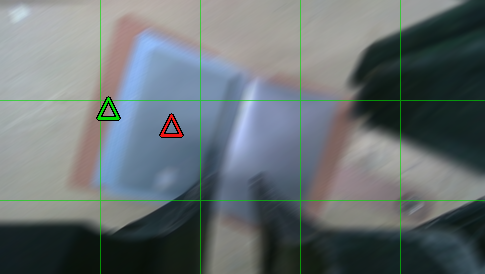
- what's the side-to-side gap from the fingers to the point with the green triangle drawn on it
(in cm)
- I'd say 7.5 centimeters left.
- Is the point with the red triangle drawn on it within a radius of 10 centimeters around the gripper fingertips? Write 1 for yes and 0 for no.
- 1
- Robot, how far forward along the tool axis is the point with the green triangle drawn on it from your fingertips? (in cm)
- Roughly 3.2 centimeters ahead of the tips.
